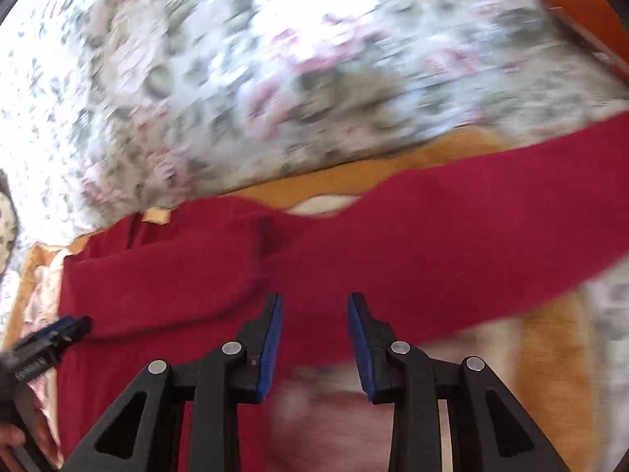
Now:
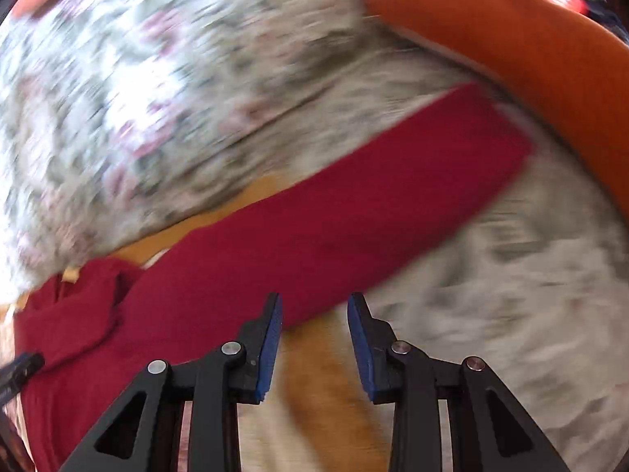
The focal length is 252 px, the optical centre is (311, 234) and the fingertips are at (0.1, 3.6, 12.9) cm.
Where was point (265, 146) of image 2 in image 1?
[466, 98]
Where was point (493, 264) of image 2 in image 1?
out of view
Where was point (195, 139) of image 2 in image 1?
[388, 67]
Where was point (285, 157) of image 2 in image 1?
[488, 116]
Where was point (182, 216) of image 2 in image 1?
[349, 157]
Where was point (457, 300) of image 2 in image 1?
out of view
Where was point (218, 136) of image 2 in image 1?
[420, 71]
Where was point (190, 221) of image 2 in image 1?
[362, 164]
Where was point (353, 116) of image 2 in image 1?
[561, 96]
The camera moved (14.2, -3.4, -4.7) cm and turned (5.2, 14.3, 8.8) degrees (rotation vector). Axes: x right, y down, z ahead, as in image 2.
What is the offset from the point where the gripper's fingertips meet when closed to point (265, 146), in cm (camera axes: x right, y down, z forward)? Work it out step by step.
In image 1: (466, 98)
Lens distortion: too large to triangulate
Depth by eye: about 29.4 cm
Right of the camera: about -5.6 cm
Down from the camera: about -10.9 cm
Offset = (right, down, depth) - fingertips = (-5.6, -10.9, 29.4) - (0.1, 3.6, 12.9) = (-5.7, -14.5, 16.5) cm
Is that point where the fingertips would close? no
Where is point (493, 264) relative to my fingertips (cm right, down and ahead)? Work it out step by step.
In image 1: out of view, so can't triangulate
Depth by eye: about 14.0 cm
Right of the camera: about 12.6 cm
Down from the camera: about 2.1 cm
Offset = (right, down, depth) - fingertips = (12.6, 2.1, 14.0) - (0.1, 3.6, 12.9) = (12.5, -1.5, 1.1) cm
Is that point where the fingertips would close? no
